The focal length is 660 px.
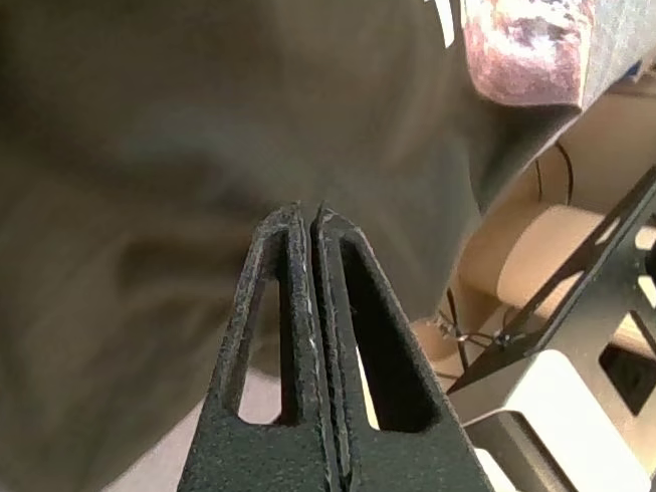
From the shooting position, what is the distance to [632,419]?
44.6cm

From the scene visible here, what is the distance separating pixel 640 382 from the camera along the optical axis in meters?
0.465

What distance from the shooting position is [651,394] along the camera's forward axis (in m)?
0.457

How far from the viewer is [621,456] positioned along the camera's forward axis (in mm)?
437

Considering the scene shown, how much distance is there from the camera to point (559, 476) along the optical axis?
40.7 centimetres

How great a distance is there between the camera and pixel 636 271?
1.502 feet
